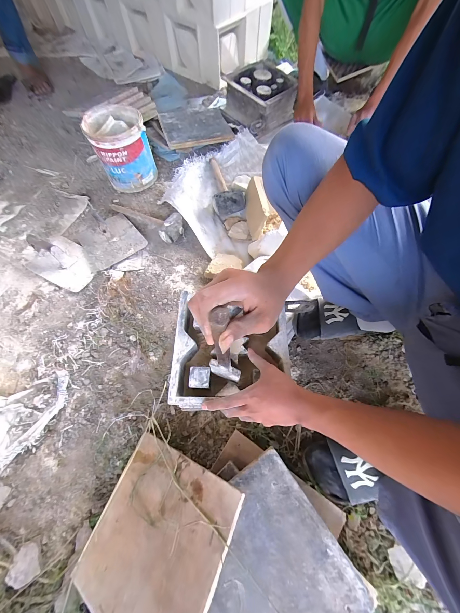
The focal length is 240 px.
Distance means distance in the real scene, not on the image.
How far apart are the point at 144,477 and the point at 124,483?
0.046 m

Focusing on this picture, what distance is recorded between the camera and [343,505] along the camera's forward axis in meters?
0.457

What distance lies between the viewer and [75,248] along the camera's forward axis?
0.742 metres

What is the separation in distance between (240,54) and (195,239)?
3.719 ft

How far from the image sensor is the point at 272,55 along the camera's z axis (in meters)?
1.298

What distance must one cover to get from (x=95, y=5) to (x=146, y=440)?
1669 mm

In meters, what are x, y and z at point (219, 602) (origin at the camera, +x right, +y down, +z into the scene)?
(-0.016, 0.450, 0.360)

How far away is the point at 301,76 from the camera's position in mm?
976

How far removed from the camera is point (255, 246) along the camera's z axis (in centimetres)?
70.0

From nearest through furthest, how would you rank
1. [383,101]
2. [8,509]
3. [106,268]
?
[383,101], [8,509], [106,268]

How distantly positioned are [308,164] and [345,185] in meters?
0.103

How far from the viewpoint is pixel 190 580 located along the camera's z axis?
1.116 feet

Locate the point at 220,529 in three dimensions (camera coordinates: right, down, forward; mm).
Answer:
(-14, 341, 360)

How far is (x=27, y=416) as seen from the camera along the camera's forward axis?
53.4cm

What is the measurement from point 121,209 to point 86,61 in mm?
840

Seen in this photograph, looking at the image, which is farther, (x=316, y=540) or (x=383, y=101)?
(x=316, y=540)

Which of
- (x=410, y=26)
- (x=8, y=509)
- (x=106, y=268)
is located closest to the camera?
(x=8, y=509)

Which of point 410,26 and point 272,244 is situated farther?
point 410,26

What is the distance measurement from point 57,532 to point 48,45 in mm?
1912

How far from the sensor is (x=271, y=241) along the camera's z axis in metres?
0.655

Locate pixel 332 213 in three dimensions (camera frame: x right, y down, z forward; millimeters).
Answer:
(135, -123, 312)

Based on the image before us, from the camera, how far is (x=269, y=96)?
928mm

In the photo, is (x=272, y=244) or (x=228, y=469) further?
(x=272, y=244)
